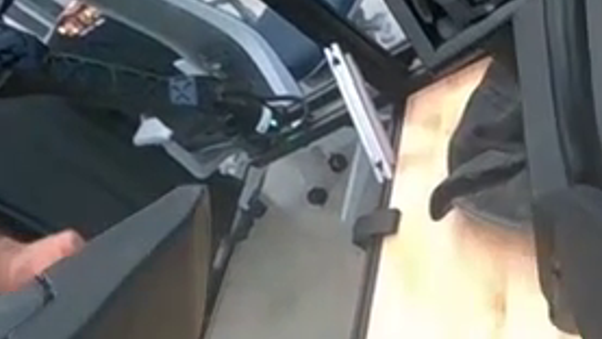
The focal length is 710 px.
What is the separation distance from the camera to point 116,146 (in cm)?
255.1

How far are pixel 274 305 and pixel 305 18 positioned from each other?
1.811 meters

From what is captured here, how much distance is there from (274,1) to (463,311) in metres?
0.349

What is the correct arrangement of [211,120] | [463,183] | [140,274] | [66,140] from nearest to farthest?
[140,274]
[463,183]
[211,120]
[66,140]

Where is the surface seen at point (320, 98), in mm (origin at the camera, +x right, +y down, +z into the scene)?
(26, -92, 910)

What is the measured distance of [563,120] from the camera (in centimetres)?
11.8

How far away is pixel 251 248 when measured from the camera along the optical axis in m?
2.768

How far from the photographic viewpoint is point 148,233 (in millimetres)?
85

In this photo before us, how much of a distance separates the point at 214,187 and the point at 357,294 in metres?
2.180

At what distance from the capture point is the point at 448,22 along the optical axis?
0.171 metres

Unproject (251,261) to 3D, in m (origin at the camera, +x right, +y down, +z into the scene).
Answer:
(-0.186, 0.343, 2.718)

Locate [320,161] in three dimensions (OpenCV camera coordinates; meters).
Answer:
(0.076, -0.033, 2.674)

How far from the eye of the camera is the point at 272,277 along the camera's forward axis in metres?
2.532

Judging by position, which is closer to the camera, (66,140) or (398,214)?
(398,214)

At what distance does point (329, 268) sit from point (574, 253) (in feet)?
7.233

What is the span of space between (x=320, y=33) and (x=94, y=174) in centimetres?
191.8

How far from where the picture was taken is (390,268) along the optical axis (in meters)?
0.659

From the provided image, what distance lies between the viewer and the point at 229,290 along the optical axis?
273.8 centimetres

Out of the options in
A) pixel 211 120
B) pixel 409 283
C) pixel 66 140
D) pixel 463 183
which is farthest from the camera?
pixel 66 140

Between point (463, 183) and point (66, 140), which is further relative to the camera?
point (66, 140)

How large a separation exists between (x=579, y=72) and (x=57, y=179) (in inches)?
96.42

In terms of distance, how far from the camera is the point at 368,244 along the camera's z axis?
705 millimetres

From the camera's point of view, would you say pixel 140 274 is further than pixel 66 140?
No
